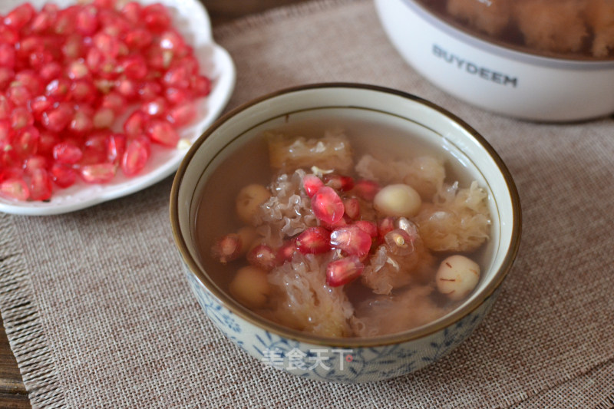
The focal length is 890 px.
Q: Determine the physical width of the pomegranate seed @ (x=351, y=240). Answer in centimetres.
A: 0.9 centimeters.
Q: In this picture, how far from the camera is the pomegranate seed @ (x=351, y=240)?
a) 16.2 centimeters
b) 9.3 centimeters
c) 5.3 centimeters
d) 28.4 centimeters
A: d
